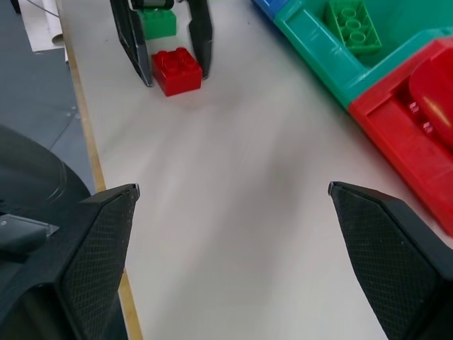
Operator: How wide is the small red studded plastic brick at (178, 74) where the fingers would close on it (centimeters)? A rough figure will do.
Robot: That'd be about 4 centimeters.
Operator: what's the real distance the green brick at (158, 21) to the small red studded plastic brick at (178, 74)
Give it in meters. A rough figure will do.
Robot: It's about 0.07 meters.
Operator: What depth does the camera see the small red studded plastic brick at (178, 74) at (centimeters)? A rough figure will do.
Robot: Roughly 22 centimeters from the viewpoint.
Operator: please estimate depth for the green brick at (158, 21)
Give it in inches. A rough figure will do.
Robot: Its depth is about 10 inches.
